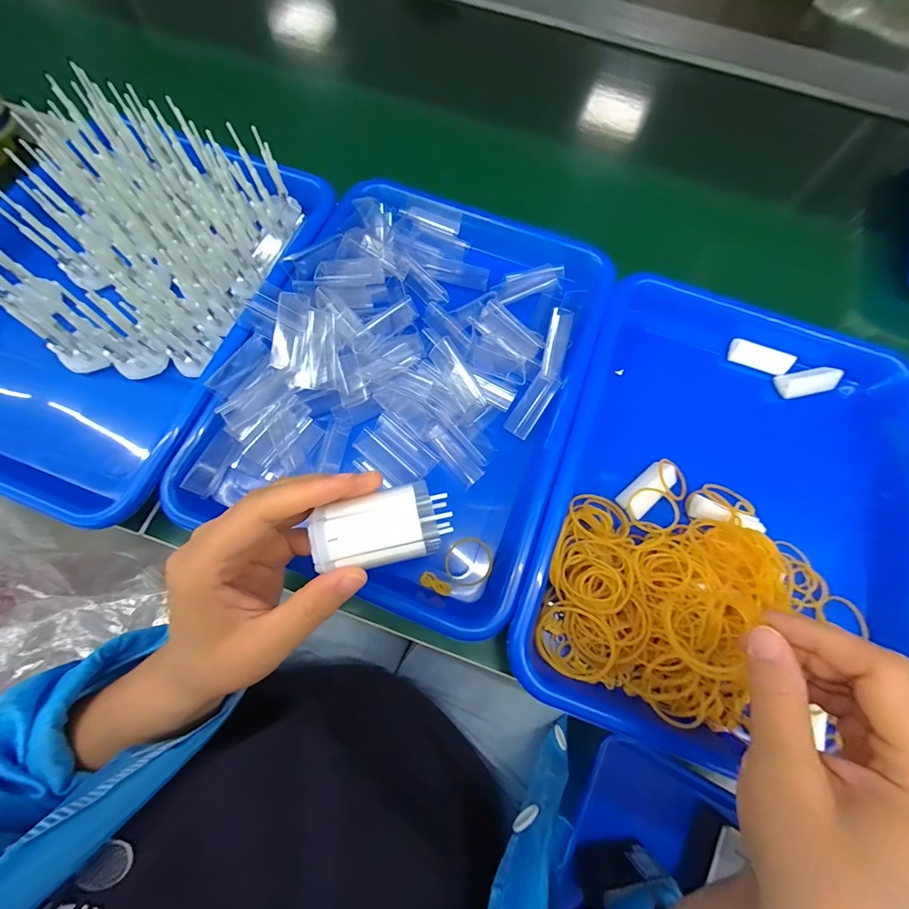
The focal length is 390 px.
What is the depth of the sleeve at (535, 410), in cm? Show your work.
Opposite edges: (553, 377), (514, 436)
True span ≈ 5.5 cm
Span in the image = √((553 − 514)² + (436 − 377)²) = 71 px
Distance from the camera = focal length × true span ÷ span in the image = 390 × 5.5 ÷ 71 = 30.2 cm
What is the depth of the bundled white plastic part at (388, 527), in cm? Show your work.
Opposite edges: (310, 546), (452, 512)
True span ≈ 7.4 cm
Span in the image = √((452 − 310)² + (546 − 512)²) = 146 px
Distance from the camera = focal length × true span ÷ span in the image = 390 × 7.4 ÷ 146 = 19.8 cm
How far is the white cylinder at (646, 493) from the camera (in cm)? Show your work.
Opposite edges: (625, 511), (673, 463)
True span ≈ 4.9 cm
Span in the image = √((673 − 625)² + (511 − 463)²) = 68 px
Distance from the camera = focal length × true span ÷ span in the image = 390 × 4.9 ÷ 68 = 28.1 cm
